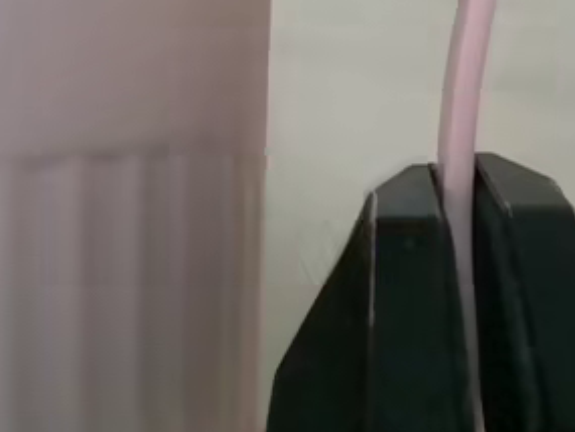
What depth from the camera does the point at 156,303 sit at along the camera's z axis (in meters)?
0.087

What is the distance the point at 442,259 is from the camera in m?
0.069

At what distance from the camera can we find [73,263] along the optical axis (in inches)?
3.16

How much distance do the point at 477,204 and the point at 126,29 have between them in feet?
0.129

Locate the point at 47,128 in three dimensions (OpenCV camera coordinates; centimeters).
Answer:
(-2.2, -0.8, 7.7)

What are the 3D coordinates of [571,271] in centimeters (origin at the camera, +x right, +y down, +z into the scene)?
(2.5, 0.5, 6.7)

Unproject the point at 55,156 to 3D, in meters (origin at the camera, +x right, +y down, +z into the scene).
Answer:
(-0.021, -0.006, 0.078)

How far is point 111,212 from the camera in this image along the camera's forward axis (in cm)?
8.2

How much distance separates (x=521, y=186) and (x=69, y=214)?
44 mm

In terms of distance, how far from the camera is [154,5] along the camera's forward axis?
82 mm

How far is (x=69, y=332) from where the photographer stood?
81mm

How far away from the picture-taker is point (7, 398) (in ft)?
0.262

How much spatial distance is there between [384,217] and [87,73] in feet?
0.103

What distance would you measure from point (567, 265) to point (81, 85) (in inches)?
1.89

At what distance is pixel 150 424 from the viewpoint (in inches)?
3.52

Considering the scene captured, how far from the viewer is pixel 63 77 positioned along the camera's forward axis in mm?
77

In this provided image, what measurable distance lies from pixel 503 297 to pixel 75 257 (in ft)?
0.132
